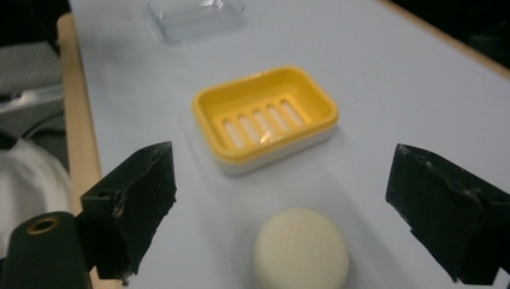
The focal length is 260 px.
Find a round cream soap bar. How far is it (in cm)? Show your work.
Location: (300, 254)
Opposite edges: (255, 248), (347, 248)
Span in the image = 347 - 255 = 92 px
Actual span: about 6.2 cm
Distance from the camera = focal length * actual span / span in the image = 260 * 6.2 / 92 = 17.5 cm
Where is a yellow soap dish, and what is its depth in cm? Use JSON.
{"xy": [266, 114], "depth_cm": 28.4}
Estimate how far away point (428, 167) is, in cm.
7.2
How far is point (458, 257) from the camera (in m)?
0.06
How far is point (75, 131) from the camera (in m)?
0.27
